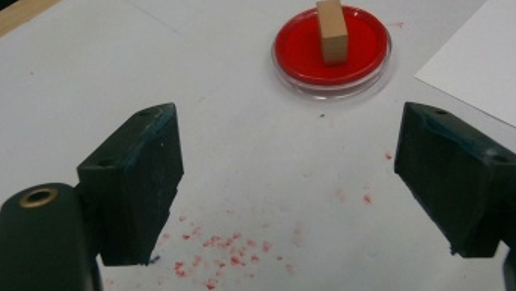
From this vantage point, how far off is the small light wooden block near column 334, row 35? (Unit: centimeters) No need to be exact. 19 cm.
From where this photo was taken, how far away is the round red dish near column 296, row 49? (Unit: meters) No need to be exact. 0.23 m.
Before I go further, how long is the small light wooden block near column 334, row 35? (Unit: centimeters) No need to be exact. 4 cm.
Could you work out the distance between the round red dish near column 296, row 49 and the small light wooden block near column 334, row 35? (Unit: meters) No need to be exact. 0.04 m.
